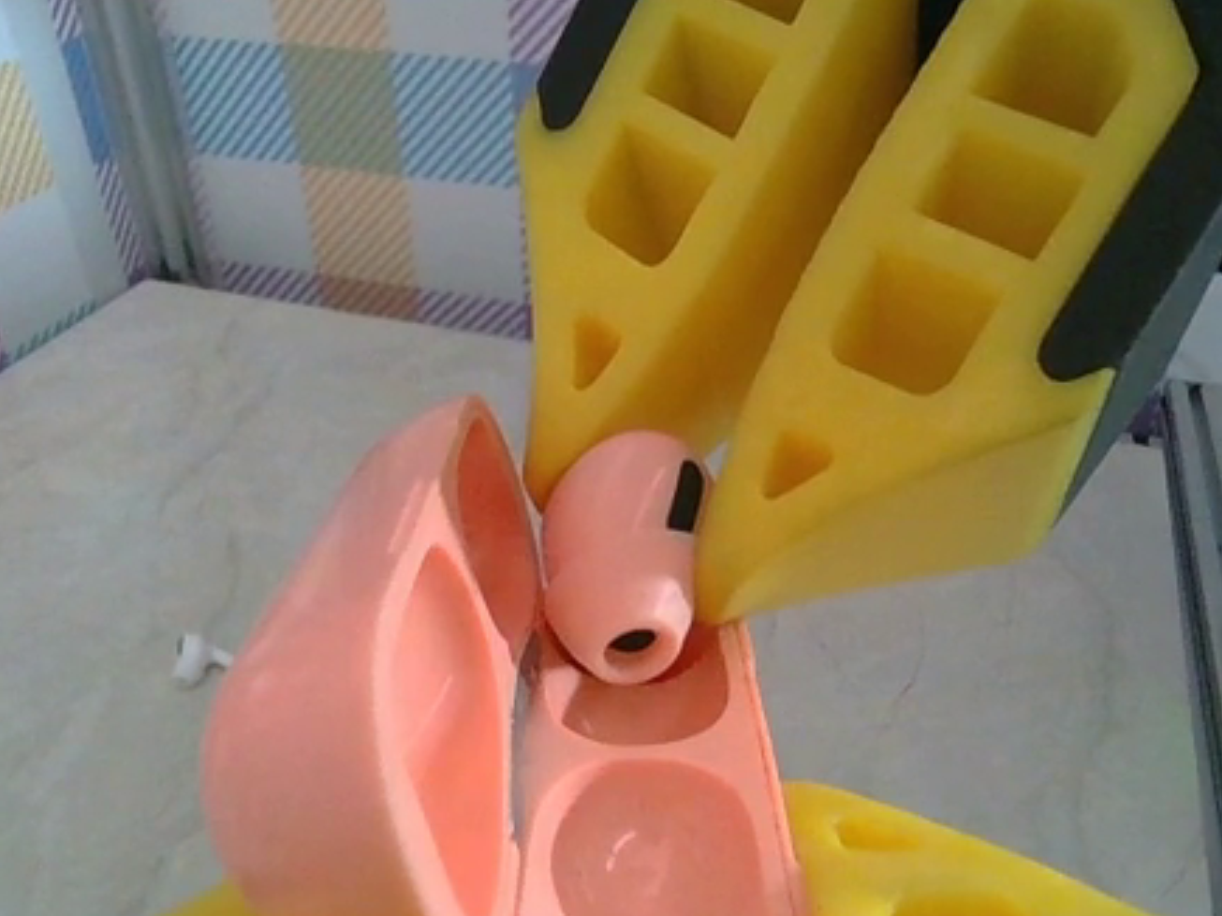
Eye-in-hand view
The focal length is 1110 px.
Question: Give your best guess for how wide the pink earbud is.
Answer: Approximately 1.3 cm

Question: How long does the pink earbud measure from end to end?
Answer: Approximately 2.1 cm

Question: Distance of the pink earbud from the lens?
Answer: Approximately 8.8 cm

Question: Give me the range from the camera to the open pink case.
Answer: Approximately 7.5 cm

